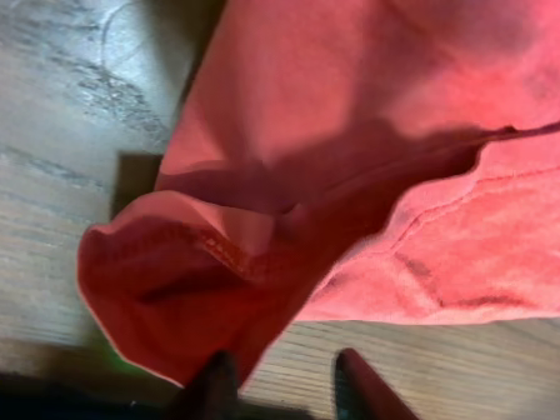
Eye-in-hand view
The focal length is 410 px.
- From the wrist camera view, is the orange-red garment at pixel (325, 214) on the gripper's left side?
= No.
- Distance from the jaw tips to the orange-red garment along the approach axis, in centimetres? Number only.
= 3.4
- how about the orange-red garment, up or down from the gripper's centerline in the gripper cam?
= up
